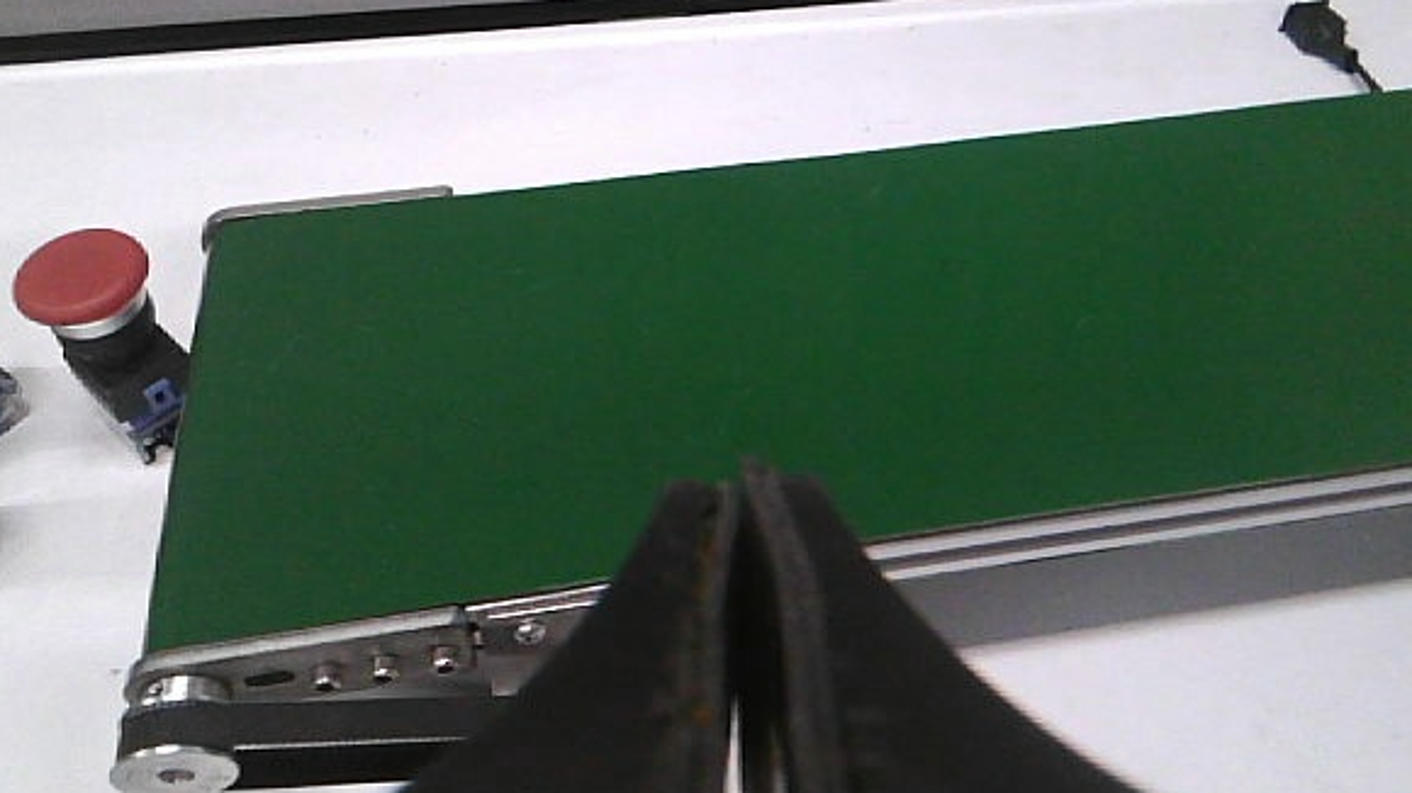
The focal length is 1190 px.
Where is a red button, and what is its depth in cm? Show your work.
Location: (83, 276)
Edge pixels: (15, 277), (144, 277)
Size in the image = 144 − 15 = 129 px
Real size ≈ 3.7 cm
Distance = focal length × real size ÷ size in the image = 1190 × 3.7 ÷ 129 = 34.1 cm
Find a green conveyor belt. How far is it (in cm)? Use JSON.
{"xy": [451, 397], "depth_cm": 34.2}
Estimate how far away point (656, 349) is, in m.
0.355
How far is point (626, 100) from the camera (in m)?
0.538
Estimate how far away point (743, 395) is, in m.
0.344
